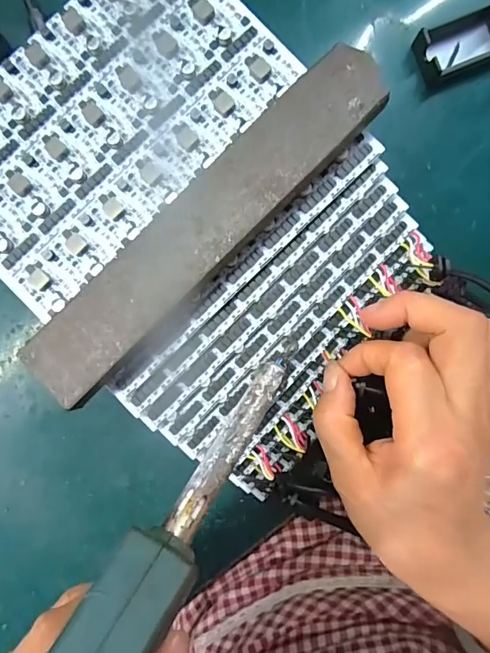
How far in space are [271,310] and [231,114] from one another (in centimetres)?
9.8

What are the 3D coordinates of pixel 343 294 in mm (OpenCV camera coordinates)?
(53, -17, 239)

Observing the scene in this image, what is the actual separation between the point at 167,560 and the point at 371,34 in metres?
0.303

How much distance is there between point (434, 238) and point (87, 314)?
8.30 inches

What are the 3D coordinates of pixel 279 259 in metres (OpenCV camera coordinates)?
(0.017, -0.033, 0.217)

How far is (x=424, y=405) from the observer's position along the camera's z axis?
0.185 metres

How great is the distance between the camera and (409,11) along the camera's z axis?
273 mm

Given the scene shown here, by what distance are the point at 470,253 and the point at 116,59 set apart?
0.748 feet

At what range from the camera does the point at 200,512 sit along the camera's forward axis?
16.4 centimetres

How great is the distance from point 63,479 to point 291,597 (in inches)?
7.36

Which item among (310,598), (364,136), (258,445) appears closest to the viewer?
(364,136)

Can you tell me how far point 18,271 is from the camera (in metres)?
0.212

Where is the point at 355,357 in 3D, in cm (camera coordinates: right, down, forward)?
(5.5, 1.6, 22.1)

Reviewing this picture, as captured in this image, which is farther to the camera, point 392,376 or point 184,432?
point 184,432

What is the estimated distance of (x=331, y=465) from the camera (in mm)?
217

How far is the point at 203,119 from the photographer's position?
0.698 ft

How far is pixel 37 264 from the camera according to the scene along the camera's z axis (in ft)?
0.691

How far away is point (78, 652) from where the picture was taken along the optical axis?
0.421ft

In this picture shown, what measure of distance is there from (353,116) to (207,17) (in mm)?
91

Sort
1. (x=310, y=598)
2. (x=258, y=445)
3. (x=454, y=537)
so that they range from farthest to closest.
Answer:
(x=310, y=598) > (x=258, y=445) > (x=454, y=537)

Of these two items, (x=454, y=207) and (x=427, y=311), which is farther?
(x=454, y=207)

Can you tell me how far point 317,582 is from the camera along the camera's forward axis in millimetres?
333

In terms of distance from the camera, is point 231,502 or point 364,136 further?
point 231,502
